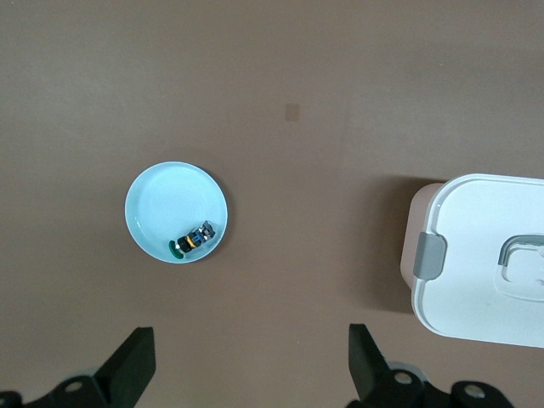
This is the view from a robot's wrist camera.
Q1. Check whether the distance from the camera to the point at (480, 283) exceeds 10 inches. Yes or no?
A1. yes

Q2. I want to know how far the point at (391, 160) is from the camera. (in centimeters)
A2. 58.2 centimeters

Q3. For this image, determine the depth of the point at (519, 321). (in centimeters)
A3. 46.2 centimeters

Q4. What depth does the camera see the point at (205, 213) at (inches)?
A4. 23.7 inches

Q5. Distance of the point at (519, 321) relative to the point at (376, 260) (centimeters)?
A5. 22.5 centimeters

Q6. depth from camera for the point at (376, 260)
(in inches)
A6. 24.1 inches

